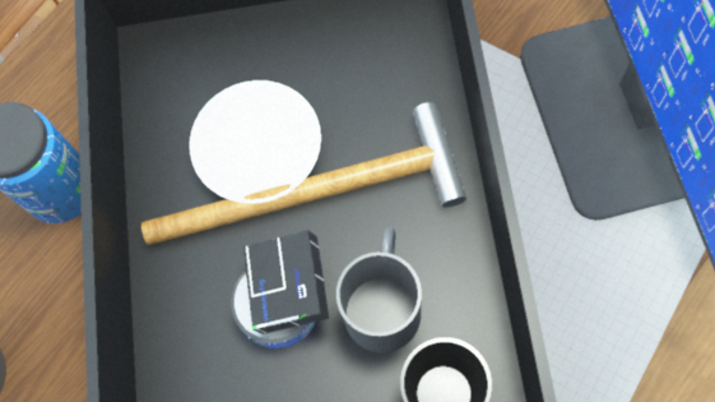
The camera's distance to the cup at (445,383) comes out to 906 mm.
The distance between the lens and the mug at (380,299) is 937 mm.
From the viewpoint of this photo, the spot at (94,299) is 838 mm away.
The actual distance between the plate at (254,139) and the spot at (218,234) is close to 110 mm.
The camera depth at the hammer at (329,184) is 958 mm.
